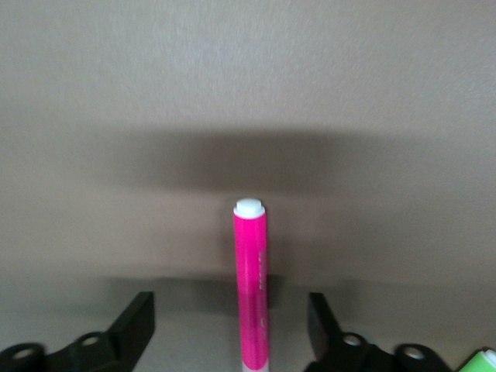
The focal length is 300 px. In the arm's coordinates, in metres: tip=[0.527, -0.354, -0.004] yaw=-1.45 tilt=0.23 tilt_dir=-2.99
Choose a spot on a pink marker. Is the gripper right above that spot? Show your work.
Pink marker: pixel (252, 289)
Going straight down, the gripper lands at: (231, 299)
Offset right in the picture ≈ 0.012 m
Offset up in the picture ≈ 0.014 m
Picture right, in the arm's axes = (cos(yaw), sin(yaw)) = (cos(-1.45), sin(-1.45)) = (0.121, -0.993)
Picture up, in the arm's axes = (-sin(yaw), cos(yaw)) = (0.993, 0.121)
Move = offset right × picture right + offset up × picture up = 0.012 × (0.121, -0.993) + 0.014 × (0.993, 0.121) = (0.015, -0.010) m
Target = tip + move = (0.527, -0.354) + (0.015, -0.010) = (0.542, -0.364) m
Length of the move = √(0.015² + (-0.010)²) = 0.018 m
Lined up (within 0.02 m)? 0.018 < 0.02, so yes
